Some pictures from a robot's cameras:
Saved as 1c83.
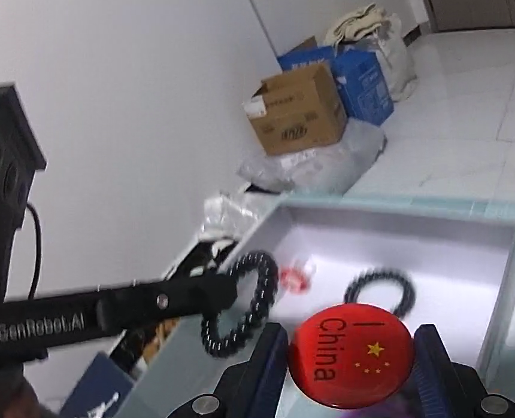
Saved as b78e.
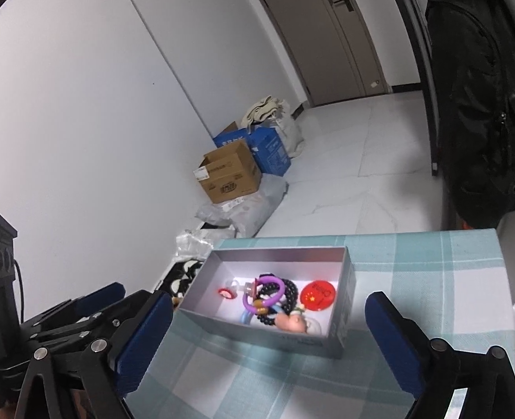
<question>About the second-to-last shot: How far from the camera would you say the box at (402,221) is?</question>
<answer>It's roughly 22.7cm from the lens.</answer>
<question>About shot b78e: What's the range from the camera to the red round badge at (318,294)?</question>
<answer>About 25.8cm from the camera.</answer>
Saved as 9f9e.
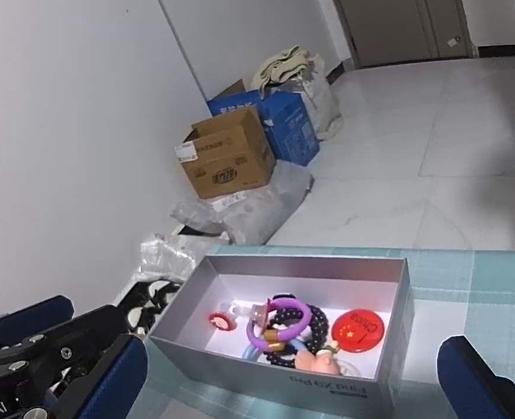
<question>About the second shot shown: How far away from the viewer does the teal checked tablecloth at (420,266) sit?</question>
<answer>The teal checked tablecloth at (420,266) sits about 22.1cm away.</answer>
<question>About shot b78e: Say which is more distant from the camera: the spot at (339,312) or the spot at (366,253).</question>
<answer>It's the spot at (366,253).</answer>
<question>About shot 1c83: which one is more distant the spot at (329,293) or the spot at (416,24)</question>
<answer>I'd go with the spot at (416,24).</answer>
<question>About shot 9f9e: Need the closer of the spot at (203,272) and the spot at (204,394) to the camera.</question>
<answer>The spot at (204,394) is closest.</answer>
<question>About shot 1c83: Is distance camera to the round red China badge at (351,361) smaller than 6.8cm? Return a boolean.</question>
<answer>false</answer>
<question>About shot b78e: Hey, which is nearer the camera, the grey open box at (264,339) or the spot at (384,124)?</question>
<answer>the grey open box at (264,339)</answer>
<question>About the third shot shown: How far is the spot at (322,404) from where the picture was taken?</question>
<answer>I'd say 21.2cm.</answer>
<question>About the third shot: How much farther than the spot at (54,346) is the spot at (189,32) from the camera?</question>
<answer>It's 118.9cm deeper.</answer>
